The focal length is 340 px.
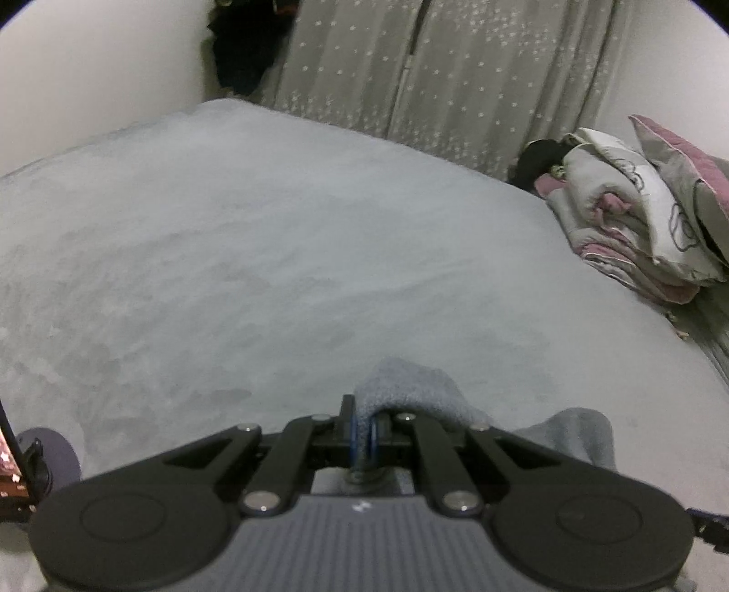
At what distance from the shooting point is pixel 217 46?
1403 millimetres

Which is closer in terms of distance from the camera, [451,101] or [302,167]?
[302,167]

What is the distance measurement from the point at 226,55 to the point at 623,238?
2172 millimetres

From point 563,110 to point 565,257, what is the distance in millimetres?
1703

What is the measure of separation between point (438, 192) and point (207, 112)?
89.2 centimetres

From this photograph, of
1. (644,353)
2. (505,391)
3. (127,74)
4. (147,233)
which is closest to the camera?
(505,391)

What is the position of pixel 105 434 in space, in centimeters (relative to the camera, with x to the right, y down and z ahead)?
(-17.5, 7.7, 17.8)

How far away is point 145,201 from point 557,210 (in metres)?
1.192

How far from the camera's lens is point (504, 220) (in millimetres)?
781

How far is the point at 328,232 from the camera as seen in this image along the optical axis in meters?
0.474

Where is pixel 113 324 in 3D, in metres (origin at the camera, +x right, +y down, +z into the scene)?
(-0.221, 0.002, 0.249)

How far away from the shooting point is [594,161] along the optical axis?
80.5 centimetres

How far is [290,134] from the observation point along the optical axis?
0.922 metres

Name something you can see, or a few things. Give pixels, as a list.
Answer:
- pillow (668, 216)
- wall (152, 53)

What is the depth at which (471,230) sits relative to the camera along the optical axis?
643 millimetres

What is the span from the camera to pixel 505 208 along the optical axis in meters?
0.871

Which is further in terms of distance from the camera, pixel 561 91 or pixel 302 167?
pixel 561 91

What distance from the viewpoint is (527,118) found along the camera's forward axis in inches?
67.31
